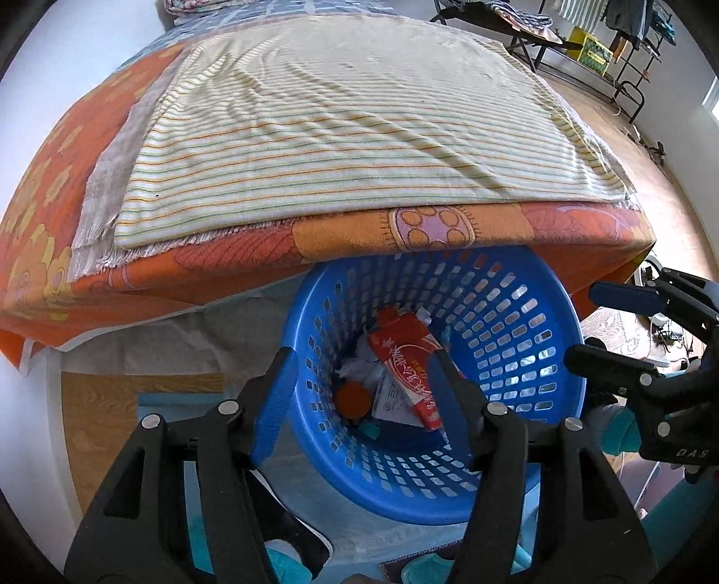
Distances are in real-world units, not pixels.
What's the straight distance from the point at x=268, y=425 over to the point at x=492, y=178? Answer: Looks like 19.3 cm.
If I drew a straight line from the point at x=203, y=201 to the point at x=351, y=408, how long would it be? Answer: It comes to 29.1 cm.
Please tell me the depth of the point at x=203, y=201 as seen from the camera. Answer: Close to 14.4 cm.
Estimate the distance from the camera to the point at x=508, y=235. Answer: The camera is 16.0 cm from the point at x=508, y=235.
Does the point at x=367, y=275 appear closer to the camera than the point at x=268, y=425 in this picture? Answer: No
